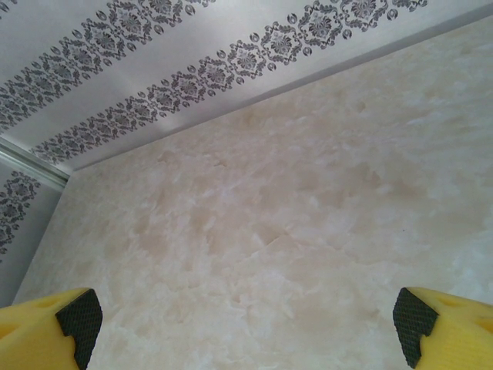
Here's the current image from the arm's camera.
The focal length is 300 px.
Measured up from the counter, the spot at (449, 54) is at zero centimetres.
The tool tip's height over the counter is twenty-three centimetres.
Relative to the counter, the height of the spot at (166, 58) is thirteen centimetres.
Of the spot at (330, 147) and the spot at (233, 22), the spot at (233, 22) is higher.
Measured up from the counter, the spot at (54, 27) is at twenty-five centimetres.
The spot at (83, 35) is twenty-two centimetres above the counter.
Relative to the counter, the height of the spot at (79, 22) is twenty-four centimetres.
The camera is thirty-one centimetres above the counter.
